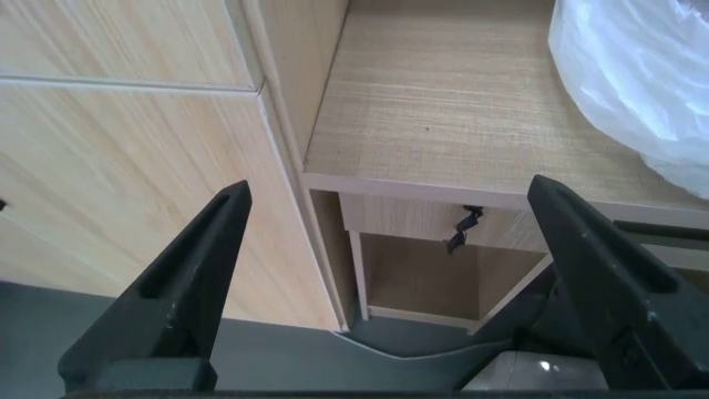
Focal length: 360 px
deeper object, the bag at (636, 77) vs point (171, 22): The bag at (636, 77).
point (209, 237) depth (from camera): 0.100 meters.
camera depth of point (443, 254): 0.889 meters.
lens-to-point (548, 139) distance: 0.352 meters.
point (297, 81) camera depth: 0.305 meters.
depth at point (102, 150): 0.325 meters.
camera range to point (698, 119): 0.263 meters.
